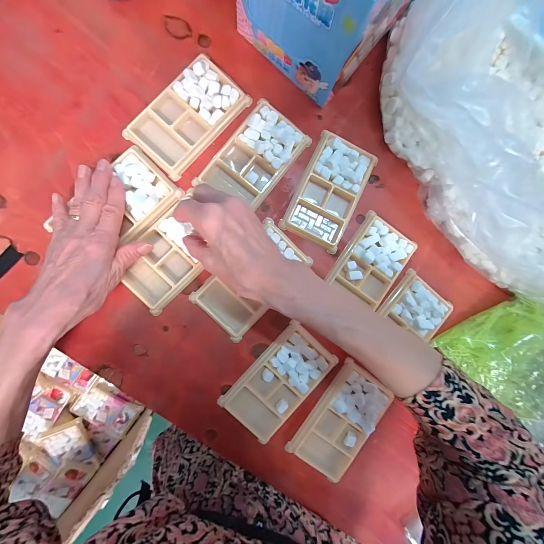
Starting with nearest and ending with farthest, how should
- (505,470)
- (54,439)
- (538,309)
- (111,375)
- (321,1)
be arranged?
(505,470) → (321,1) → (111,375) → (538,309) → (54,439)

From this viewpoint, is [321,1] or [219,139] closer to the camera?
[321,1]

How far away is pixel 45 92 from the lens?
0.281 m

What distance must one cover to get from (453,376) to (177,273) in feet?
0.935

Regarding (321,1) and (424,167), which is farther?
(424,167)

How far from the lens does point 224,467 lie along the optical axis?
317mm

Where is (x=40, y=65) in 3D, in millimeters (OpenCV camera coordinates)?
(-264, -235, 281)

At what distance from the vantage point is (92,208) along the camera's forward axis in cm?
24.9

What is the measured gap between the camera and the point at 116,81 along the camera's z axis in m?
0.291

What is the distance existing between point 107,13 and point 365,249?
41.5 centimetres

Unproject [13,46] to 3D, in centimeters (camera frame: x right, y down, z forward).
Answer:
(-29.2, -25.4, 27.7)

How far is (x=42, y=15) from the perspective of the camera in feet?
0.923

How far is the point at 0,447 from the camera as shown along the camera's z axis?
22.6 cm

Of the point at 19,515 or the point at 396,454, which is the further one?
the point at 396,454

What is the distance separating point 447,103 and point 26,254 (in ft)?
1.522

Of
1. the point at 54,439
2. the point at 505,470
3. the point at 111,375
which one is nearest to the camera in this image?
the point at 505,470

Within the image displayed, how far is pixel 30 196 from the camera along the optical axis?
282mm

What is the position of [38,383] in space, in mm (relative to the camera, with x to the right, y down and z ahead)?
(-502, 239, 529)

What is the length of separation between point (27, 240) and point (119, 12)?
0.288 meters

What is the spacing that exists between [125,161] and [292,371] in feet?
1.024

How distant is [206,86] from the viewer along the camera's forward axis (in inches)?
11.47

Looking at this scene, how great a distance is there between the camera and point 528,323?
30.5 cm

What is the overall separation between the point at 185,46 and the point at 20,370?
0.390 meters
